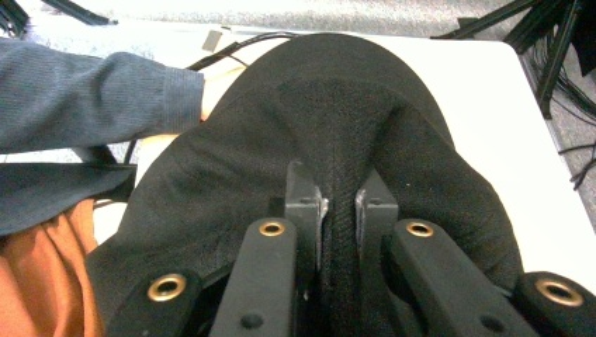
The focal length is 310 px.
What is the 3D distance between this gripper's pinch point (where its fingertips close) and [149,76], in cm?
33.1

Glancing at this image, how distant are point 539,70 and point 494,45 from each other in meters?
0.988

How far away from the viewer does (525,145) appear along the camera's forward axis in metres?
0.470

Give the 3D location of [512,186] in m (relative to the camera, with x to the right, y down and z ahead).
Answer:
(0.316, 0.025, 0.443)

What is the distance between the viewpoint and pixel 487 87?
505 mm

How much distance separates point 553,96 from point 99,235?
1636mm

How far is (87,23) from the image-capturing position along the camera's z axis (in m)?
1.219

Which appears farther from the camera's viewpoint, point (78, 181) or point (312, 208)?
point (78, 181)

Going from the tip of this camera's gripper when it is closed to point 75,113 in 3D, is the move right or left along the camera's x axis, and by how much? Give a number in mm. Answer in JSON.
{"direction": "left", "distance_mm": 257}

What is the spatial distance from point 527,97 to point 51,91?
0.673 metres

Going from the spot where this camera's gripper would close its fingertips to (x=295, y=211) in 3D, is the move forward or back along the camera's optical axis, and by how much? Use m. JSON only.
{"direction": "back", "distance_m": 0.032}

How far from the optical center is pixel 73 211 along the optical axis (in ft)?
1.353

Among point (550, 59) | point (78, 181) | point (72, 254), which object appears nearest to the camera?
point (72, 254)

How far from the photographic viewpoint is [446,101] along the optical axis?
0.487 m

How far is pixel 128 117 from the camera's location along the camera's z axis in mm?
362

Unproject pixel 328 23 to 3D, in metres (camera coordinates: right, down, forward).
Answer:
(0.140, -0.649, 1.347)

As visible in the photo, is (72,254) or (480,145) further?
(480,145)

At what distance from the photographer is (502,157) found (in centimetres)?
45.8

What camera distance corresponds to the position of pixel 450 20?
55.91 inches

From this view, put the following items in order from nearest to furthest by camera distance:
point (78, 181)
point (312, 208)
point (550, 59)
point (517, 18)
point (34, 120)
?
point (312, 208)
point (34, 120)
point (78, 181)
point (550, 59)
point (517, 18)

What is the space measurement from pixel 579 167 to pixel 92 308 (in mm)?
1540

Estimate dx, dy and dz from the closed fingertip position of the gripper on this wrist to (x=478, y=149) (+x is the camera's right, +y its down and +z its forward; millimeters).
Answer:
(267, -38, 348)

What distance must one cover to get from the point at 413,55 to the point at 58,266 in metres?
0.596

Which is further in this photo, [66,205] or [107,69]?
[66,205]

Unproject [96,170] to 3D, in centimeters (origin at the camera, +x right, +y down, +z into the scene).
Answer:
(-33.1, 0.2, 50.0)

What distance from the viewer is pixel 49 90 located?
321 mm

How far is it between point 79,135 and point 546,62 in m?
1.527
